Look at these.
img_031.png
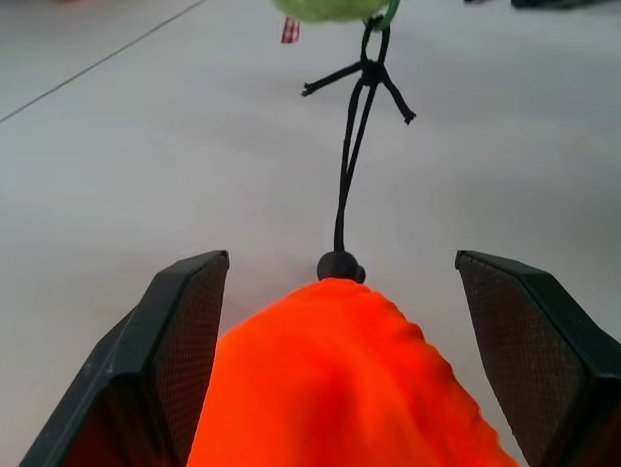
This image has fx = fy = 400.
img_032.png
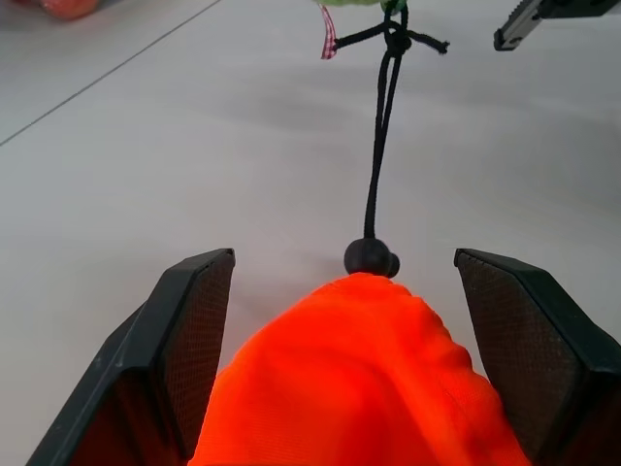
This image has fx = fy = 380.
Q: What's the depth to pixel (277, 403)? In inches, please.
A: 3.8
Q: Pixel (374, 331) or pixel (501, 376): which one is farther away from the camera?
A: pixel (374, 331)
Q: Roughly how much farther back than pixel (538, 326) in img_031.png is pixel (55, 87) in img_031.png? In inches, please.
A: 7.8
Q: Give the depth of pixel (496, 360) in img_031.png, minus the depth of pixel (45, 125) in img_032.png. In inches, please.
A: -6.0
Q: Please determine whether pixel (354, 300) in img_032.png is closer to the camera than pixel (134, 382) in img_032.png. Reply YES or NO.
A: NO.
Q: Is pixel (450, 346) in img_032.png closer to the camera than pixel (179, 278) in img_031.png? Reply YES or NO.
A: NO.
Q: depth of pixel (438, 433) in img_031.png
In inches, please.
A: 4.6
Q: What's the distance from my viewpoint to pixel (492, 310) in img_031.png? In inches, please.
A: 3.4
